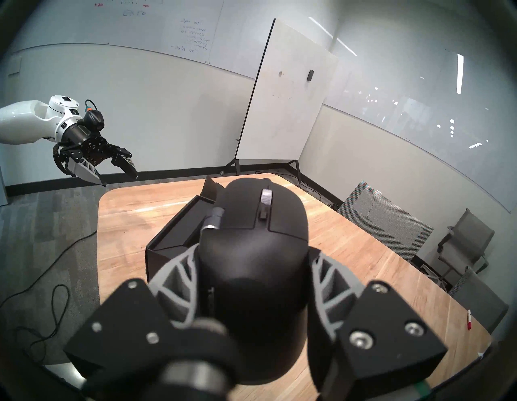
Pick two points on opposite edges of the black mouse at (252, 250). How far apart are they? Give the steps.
Actual span ≈ 12.2 cm
Edge pixels: (250, 178), (256, 384)
Span in pixels = √((256 - 250)² + (384 - 178)²) = 206 px
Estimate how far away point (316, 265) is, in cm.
9.8
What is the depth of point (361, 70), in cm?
228.0
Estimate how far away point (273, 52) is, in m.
1.750
